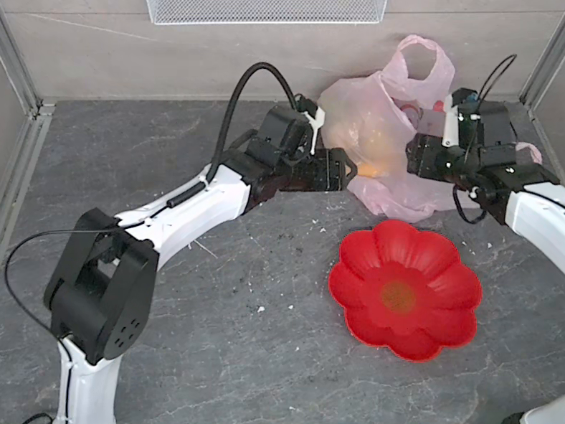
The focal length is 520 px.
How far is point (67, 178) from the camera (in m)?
1.092
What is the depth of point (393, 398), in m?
0.821
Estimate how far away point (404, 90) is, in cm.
105.6
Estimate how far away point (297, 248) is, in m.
0.989
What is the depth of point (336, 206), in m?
1.049
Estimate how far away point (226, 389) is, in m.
0.826
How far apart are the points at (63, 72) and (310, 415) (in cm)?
89.1
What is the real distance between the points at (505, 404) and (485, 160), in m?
0.423
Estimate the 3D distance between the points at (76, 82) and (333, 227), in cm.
68.0
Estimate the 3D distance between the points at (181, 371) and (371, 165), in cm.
52.9
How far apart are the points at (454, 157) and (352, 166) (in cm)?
16.3
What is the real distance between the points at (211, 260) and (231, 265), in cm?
3.9
